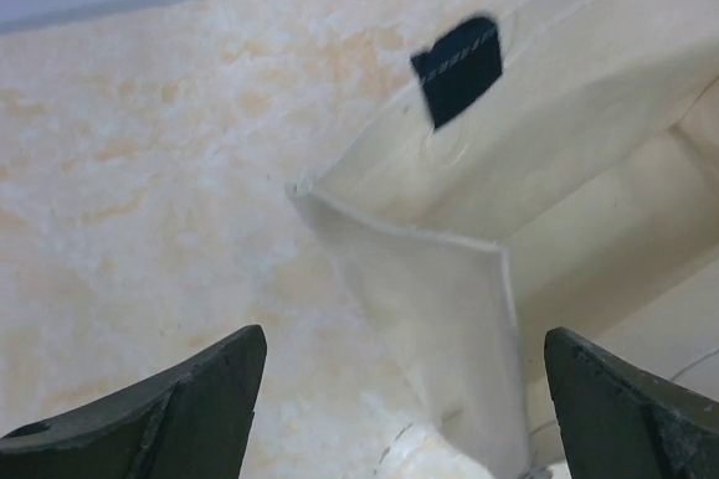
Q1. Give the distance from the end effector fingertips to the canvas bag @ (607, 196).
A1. 13.5 in

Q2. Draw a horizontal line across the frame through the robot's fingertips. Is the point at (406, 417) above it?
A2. no

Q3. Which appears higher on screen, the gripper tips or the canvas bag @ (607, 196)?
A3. the canvas bag @ (607, 196)

